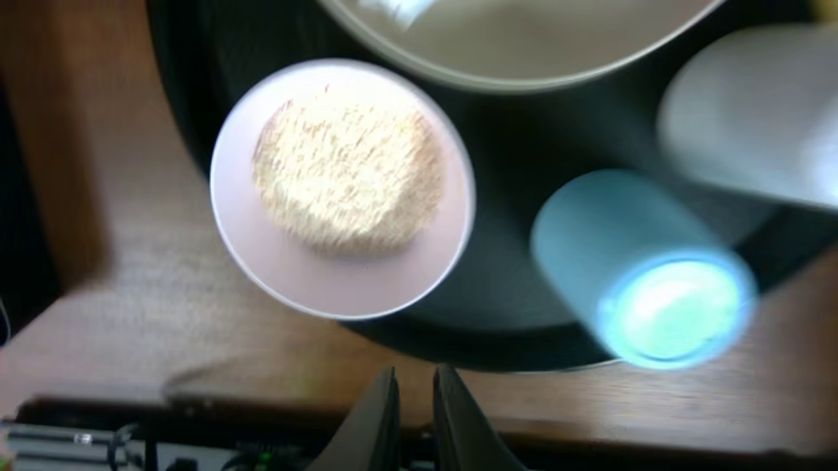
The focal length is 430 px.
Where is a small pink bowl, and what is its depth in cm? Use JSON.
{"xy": [338, 288], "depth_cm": 22.8}
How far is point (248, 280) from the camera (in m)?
0.27
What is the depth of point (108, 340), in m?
0.29
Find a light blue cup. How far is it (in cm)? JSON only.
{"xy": [647, 276], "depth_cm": 15.9}
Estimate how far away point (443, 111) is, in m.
0.23
